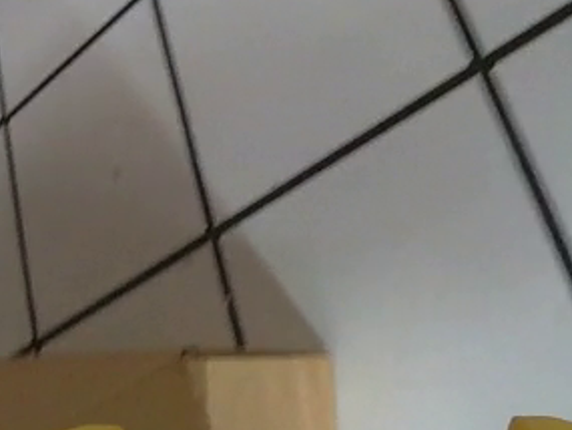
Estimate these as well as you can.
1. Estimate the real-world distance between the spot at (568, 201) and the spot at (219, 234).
11.0 cm.
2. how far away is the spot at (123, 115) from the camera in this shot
28.7 cm.
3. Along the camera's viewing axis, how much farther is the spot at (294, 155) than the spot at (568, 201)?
5.5 cm.
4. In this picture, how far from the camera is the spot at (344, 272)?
21.6 cm.
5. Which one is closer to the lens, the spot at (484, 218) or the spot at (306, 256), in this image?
The spot at (484, 218).
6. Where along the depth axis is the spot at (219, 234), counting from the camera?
24.9 cm.
